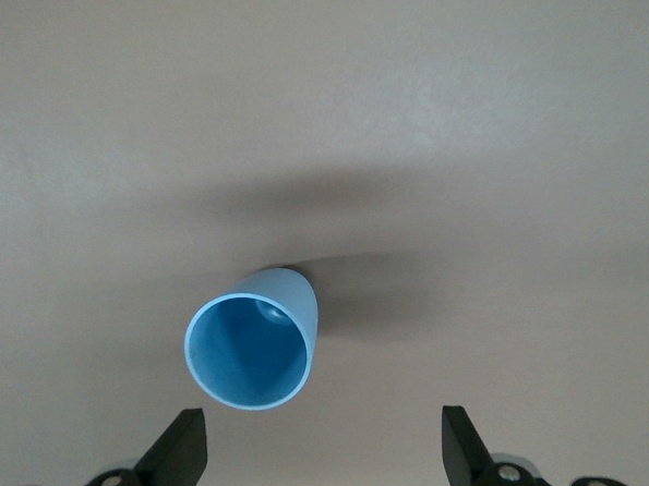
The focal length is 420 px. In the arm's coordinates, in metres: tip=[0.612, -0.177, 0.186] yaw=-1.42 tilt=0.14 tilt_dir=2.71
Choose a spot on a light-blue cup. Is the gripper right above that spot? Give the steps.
Light-blue cup: at (251, 338)
Going straight down, the gripper lands at: (354, 279)
Offset right in the picture ≈ -0.080 m
Offset up in the picture ≈ -0.038 m
Picture right, in the arm's axes = (cos(yaw), sin(yaw)) = (cos(-1.42), sin(-1.42)) = (0.150, -0.989)
Picture up, in the arm's axes = (-sin(yaw), cos(yaw)) = (0.989, 0.150)
Move = offset right · picture right + offset up · picture up = -0.080 · (0.150, -0.989) + (-0.038) · (0.989, 0.150) = (-0.050, 0.073) m
New position = tip + move = (0.612, -0.177) + (-0.050, 0.073) = (0.562, -0.104) m
Length of the move = √((-0.050)² + 0.073²) = 0.088 m
Lined up (within 0.02 m)? 0.088 ≥ 0.02, so no
